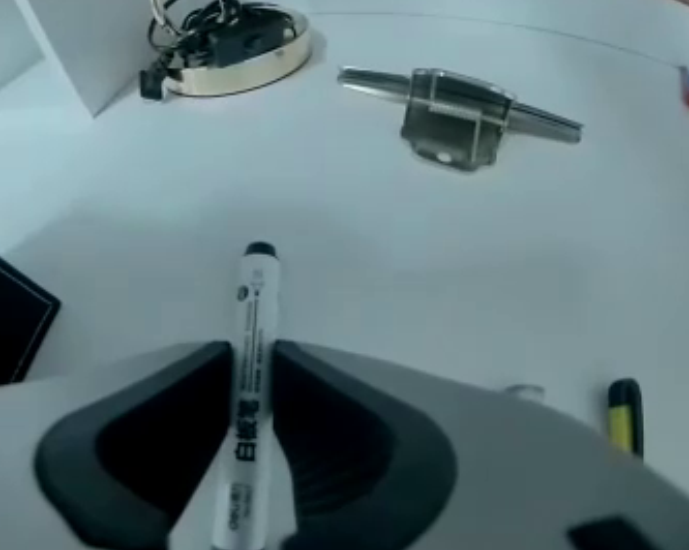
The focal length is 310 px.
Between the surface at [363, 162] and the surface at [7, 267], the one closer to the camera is the surface at [7, 267].
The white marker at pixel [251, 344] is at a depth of 11 cm.
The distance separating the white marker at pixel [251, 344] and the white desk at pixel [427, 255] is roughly 9 cm.
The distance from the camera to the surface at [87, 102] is 17 cm.
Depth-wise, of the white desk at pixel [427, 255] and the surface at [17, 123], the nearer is the white desk at pixel [427, 255].
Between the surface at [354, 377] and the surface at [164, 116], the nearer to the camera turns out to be the surface at [354, 377].
